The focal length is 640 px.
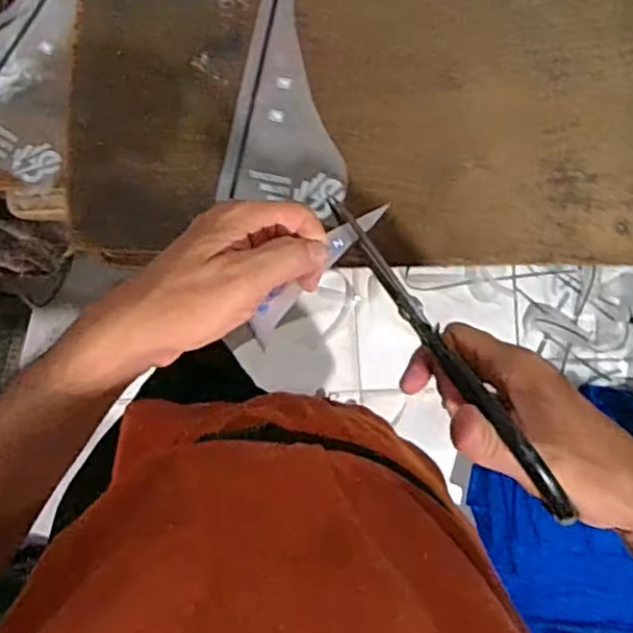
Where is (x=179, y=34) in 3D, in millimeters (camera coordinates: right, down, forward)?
(-134, -275, 571)

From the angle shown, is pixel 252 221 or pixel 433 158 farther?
pixel 433 158

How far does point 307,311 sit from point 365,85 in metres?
0.819

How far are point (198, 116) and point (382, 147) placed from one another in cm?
17.7

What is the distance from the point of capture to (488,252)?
585 mm

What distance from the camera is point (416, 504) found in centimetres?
38.5

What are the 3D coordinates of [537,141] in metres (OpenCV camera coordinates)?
(0.207, -0.168, 0.584)

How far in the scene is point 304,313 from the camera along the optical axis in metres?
1.373

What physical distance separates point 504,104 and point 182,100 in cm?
30.6

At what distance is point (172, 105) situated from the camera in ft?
1.861

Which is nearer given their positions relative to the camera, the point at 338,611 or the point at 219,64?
the point at 338,611

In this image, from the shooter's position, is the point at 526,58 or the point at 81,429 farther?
the point at 526,58

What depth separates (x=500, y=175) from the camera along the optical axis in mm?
583

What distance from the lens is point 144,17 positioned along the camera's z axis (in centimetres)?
56.5

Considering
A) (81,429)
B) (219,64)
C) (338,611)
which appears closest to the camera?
(338,611)

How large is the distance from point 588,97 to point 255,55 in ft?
1.056

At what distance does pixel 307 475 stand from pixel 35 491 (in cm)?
14.3

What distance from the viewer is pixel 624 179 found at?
23.34 inches

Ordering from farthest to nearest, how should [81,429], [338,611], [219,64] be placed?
[219,64] → [81,429] → [338,611]

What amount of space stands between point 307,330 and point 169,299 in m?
1.073

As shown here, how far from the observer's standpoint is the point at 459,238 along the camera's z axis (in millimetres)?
581

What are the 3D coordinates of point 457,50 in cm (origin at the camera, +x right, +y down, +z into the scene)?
(13.7, -25.9, 58.1)

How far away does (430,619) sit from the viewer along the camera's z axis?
32.4 centimetres
